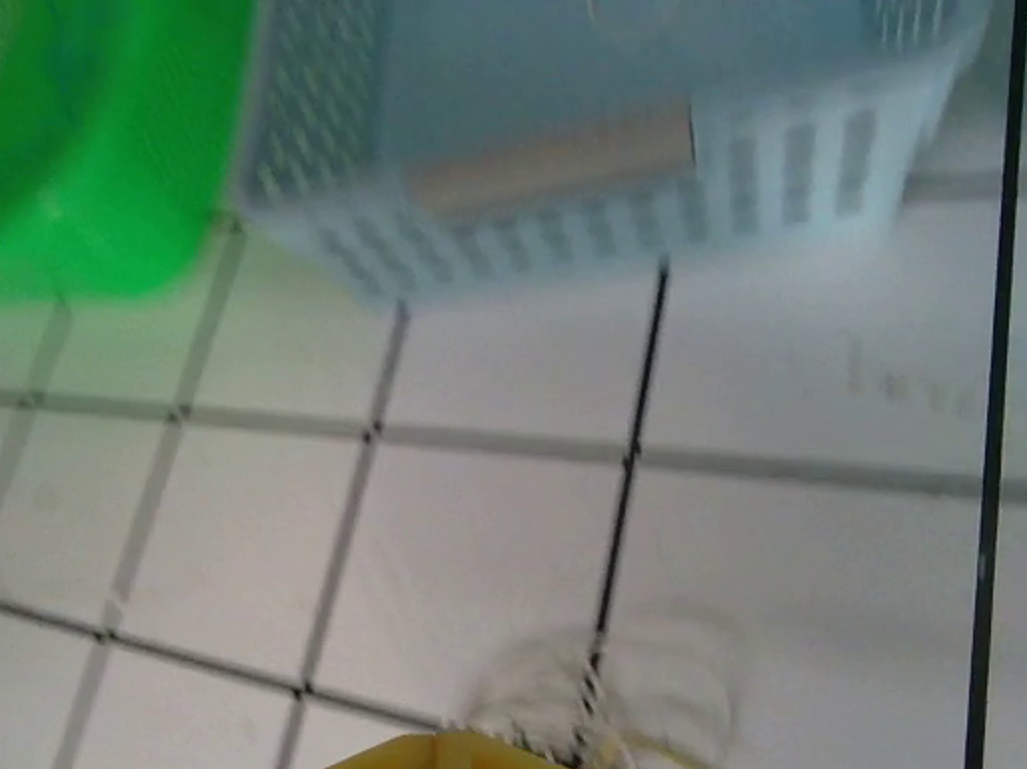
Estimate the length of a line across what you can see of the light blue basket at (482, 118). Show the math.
Actual size ≈ 20.2 cm
Edge pixels: (242, 147), (918, 147)
Size in the image = 918 − 242 = 676 px
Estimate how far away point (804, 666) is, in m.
0.222
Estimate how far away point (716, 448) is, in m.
0.251
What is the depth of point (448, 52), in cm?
35.0
